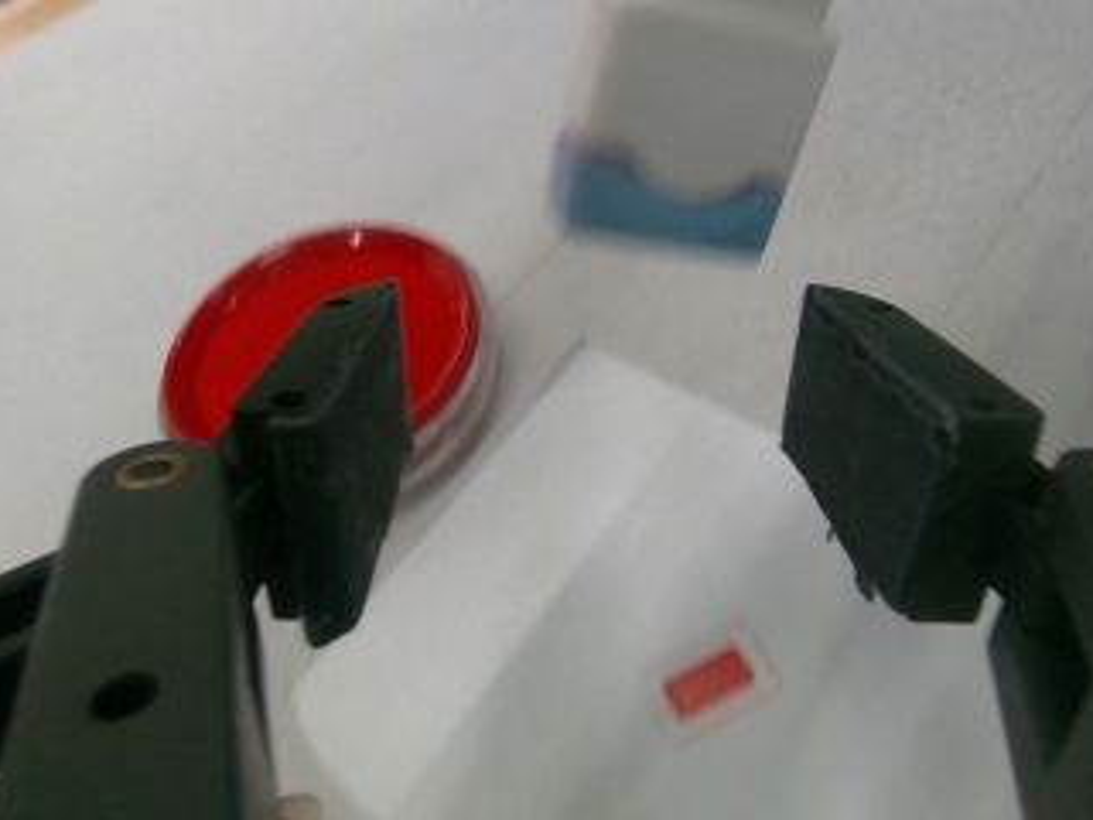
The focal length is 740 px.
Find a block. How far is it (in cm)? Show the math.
Location: (691, 117)
Opposite edges: (580, 95), (802, 132)
Size in the image = sqrt((802 - 580)^2 + (132 - 95)^2) = 225 px
Real size: about 3.1 cm
Depth = focal length * real size / size in the image = 740 * 3.1 / 225 = 10.2 cm
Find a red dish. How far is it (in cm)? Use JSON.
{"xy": [339, 264], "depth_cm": 19.1}
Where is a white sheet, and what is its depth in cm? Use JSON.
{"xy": [596, 565], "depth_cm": 14.7}
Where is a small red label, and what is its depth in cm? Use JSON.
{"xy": [708, 681], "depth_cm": 13.1}
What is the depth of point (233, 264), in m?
0.217
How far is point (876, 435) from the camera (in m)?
0.087
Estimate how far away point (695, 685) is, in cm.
13.1
